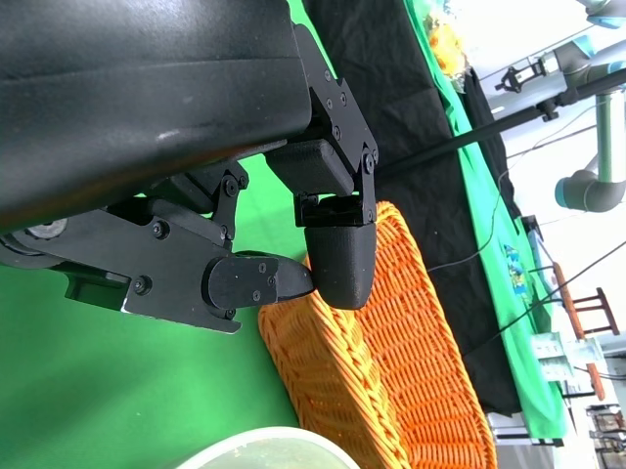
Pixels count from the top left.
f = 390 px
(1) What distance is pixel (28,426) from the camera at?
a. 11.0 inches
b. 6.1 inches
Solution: b. 6.1 inches
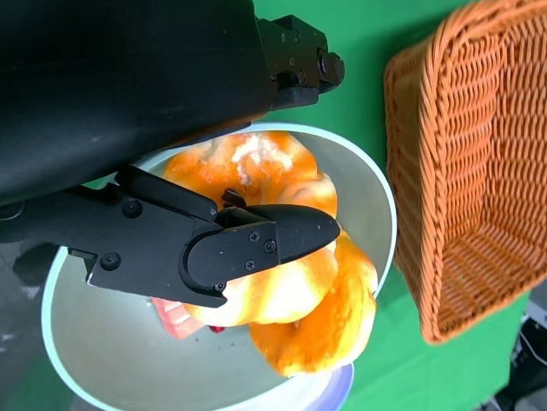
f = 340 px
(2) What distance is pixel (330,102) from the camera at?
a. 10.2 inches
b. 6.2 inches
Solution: a. 10.2 inches
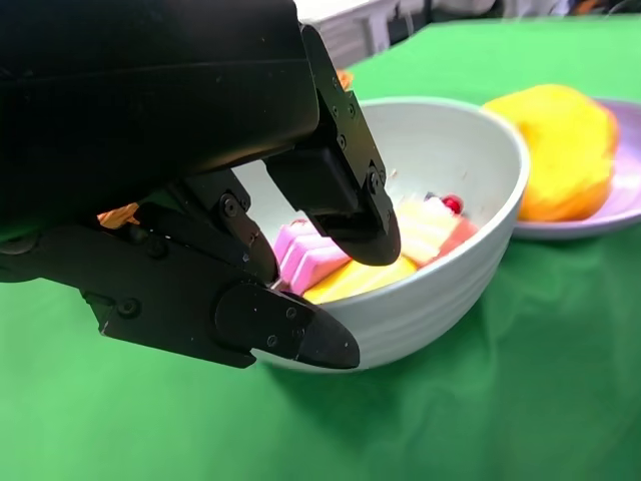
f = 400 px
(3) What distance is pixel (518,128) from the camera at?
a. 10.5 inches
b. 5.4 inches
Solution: a. 10.5 inches
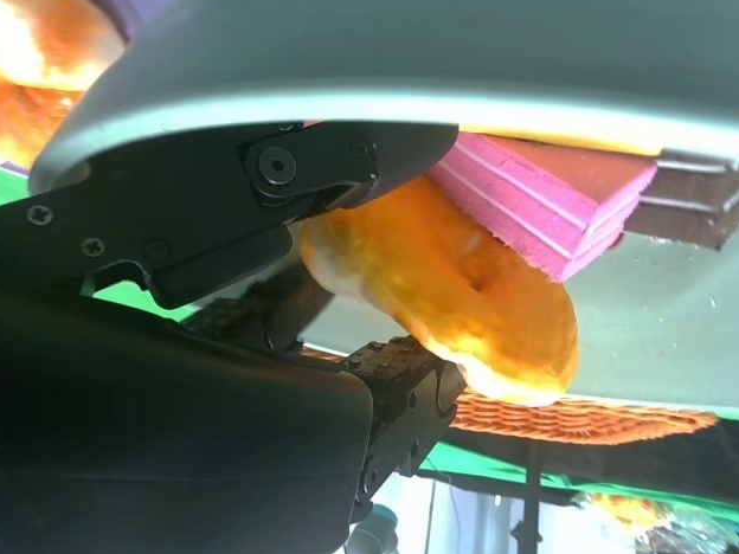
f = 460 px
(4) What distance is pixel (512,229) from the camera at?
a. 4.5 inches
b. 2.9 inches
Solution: a. 4.5 inches
